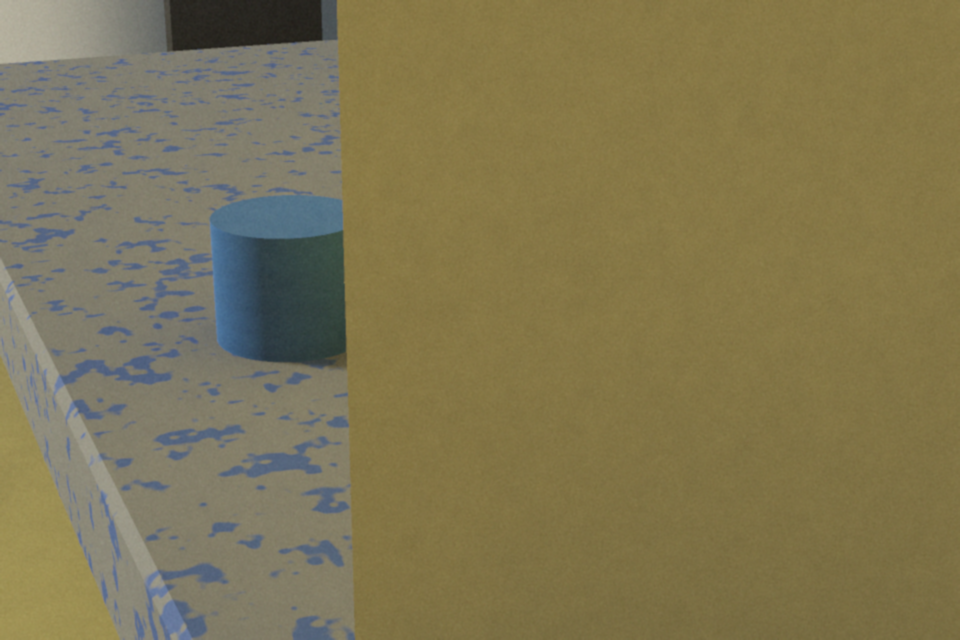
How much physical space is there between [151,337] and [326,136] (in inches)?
7.16

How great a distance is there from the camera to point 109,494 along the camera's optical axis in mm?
243

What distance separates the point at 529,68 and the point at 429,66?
11mm

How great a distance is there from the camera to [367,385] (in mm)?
168

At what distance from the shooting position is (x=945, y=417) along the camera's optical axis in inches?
6.22

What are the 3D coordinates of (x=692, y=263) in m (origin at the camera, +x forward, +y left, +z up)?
(0.156, -0.023, 0.006)

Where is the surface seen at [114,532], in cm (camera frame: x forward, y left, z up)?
(23.9, 6.0, -3.5)

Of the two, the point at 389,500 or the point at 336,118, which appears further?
the point at 336,118

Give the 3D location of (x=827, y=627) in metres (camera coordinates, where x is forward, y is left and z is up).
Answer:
(0.169, -0.040, -0.036)

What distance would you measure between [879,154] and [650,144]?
0.077ft

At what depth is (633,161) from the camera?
0.154 metres

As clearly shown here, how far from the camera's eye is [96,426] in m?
0.265

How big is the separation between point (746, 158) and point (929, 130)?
1.8 cm

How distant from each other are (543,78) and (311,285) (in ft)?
0.475

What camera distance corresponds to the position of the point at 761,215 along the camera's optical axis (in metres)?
0.153

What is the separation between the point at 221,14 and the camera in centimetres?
286.3

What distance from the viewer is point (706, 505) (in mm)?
166

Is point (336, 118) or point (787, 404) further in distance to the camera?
point (336, 118)

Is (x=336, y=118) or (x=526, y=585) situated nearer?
(x=526, y=585)

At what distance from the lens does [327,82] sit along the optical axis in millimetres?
559

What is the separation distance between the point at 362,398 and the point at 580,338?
27 millimetres
